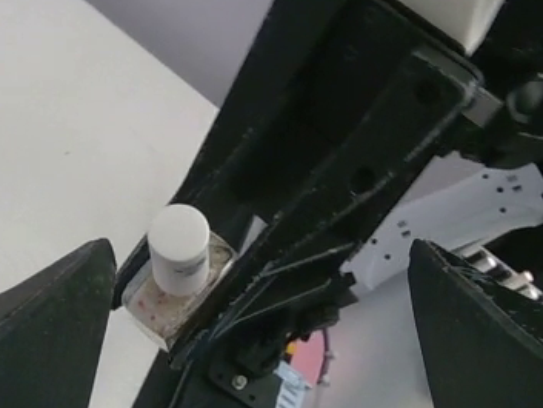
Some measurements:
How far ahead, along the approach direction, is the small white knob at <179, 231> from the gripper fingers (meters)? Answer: 0.007 m.
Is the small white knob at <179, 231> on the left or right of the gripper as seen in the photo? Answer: Left.
